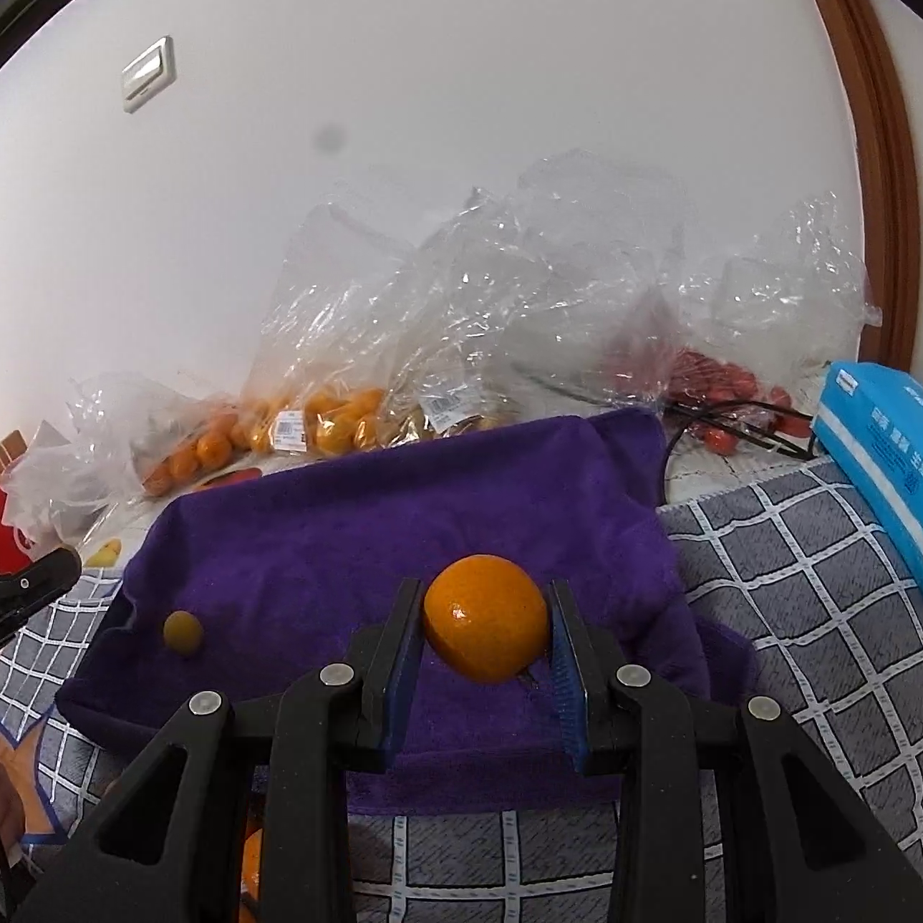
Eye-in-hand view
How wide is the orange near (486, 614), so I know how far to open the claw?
2.9 cm

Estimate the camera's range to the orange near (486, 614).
9.7 cm

